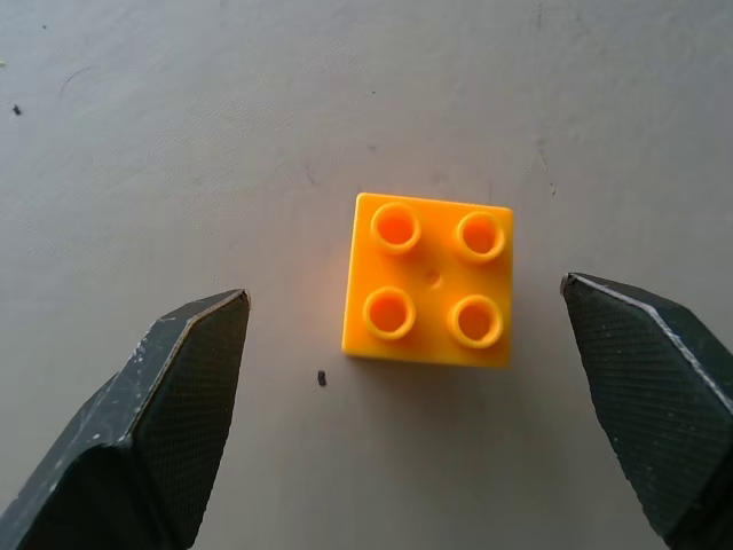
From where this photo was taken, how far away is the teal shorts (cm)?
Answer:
no teal shorts in view
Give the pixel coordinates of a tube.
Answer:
no tube in view
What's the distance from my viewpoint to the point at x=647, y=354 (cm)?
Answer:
7.3 cm
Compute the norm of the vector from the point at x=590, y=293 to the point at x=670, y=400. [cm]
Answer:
2.9 cm
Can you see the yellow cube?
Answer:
yes
